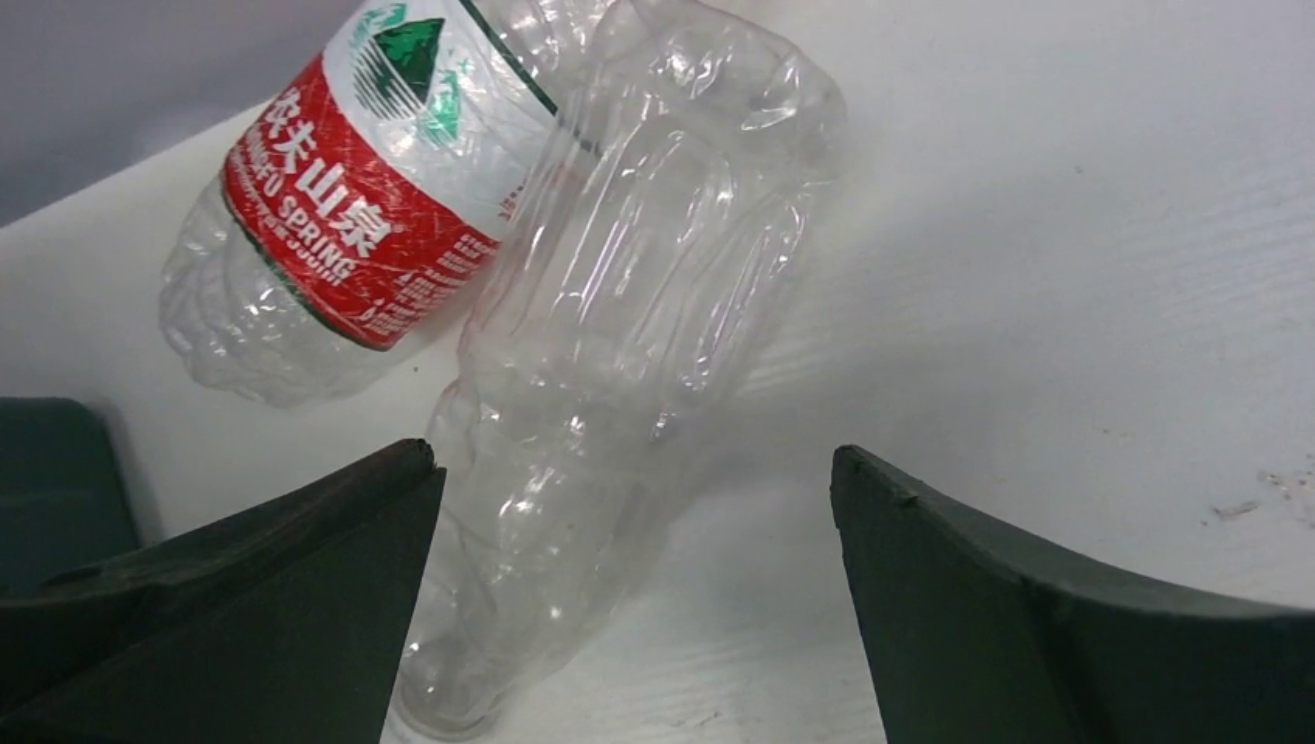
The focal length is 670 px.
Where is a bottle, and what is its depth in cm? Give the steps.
Position in the image: (683, 177)
Edges: (466, 326), (708, 431)
Size in the image = sqrt((708 - 466)**2 + (431 - 326)**2) = 264 px
Physical size ~ 8.2 cm
Depth = focal length * physical size / size in the image = 670 * 8.2 / 264 = 20.8 cm
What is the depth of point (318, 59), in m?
0.164
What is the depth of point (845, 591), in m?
0.185
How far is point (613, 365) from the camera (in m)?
0.200
